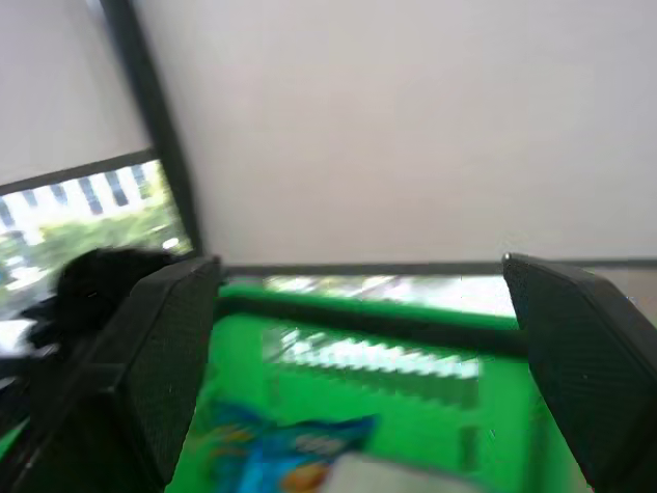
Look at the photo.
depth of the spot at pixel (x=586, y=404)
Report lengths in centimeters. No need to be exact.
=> roughly 7 centimeters
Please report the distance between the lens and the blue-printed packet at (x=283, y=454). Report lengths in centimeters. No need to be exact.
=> roughly 29 centimeters
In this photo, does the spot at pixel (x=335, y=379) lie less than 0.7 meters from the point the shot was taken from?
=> yes
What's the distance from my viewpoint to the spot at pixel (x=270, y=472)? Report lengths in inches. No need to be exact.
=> roughly 11 inches
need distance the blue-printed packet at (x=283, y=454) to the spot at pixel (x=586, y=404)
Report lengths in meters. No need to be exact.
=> roughly 0.26 meters
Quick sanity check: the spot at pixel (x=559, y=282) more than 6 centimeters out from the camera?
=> yes
